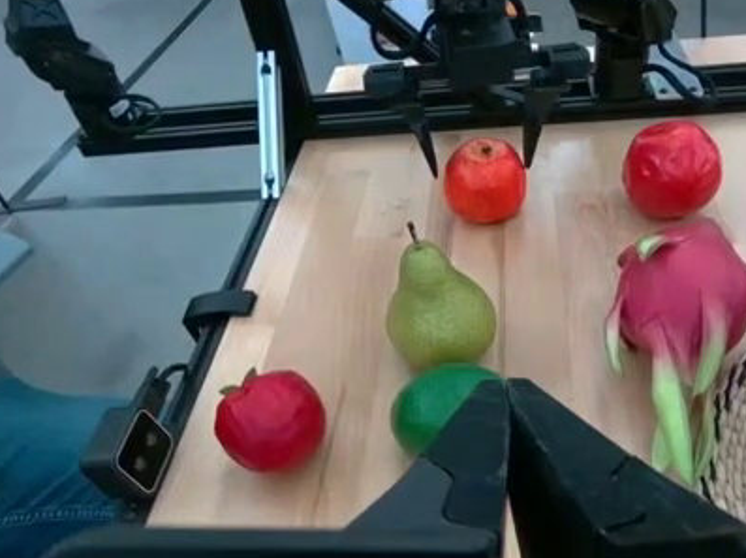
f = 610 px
how wide the apple at (x=483, y=170) is? Roughly is fine. ~0.07 metres
Let me check the distance from the red fruit at (x=671, y=162) to the apple at (x=483, y=170). Roughly is fine. ~0.15 metres
Of the apple at (x=483, y=170) and the pear, which has the smaller depth? the pear
